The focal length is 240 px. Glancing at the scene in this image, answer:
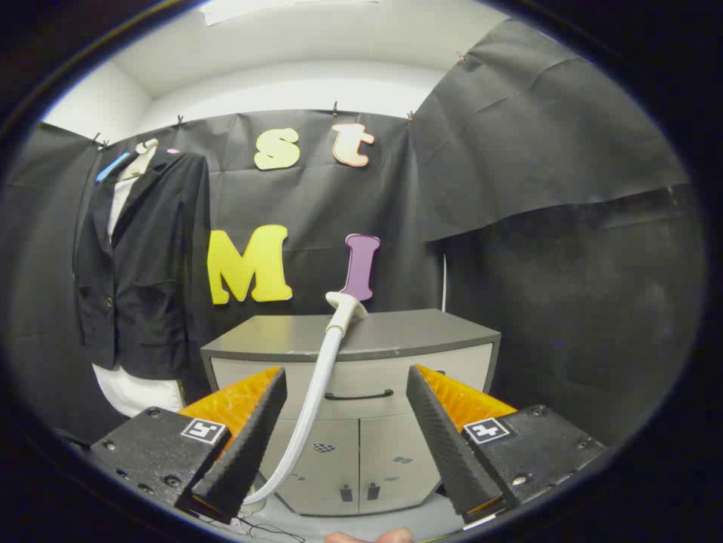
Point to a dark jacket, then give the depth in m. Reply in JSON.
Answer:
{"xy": [144, 264], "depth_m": 0.351}

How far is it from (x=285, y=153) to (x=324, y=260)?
0.555 m

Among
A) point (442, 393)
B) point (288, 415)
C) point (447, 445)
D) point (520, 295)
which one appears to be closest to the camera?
point (447, 445)

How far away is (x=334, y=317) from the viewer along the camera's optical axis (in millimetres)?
421

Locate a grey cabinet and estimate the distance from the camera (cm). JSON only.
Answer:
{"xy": [351, 339], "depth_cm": 42.4}

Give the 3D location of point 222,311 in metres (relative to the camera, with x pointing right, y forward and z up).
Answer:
(-0.526, 0.802, -0.175)

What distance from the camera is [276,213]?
87.0 centimetres

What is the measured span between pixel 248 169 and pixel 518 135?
95.6 cm

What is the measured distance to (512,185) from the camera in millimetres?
475

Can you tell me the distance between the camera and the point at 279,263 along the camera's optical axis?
86.1 centimetres

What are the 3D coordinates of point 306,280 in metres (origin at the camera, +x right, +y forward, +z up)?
(-0.209, 0.902, -0.041)

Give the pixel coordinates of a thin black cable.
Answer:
(263, 527)

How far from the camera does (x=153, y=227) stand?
0.368 meters

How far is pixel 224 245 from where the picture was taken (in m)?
0.785

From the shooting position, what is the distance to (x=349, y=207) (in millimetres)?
938

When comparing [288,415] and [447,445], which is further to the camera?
[288,415]

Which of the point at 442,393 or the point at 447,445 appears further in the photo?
the point at 442,393

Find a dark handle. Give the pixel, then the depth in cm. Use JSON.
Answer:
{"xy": [360, 395], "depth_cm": 37.0}

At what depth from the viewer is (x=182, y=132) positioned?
73.6cm

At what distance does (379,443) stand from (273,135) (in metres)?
1.268

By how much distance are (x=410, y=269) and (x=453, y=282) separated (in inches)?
7.25
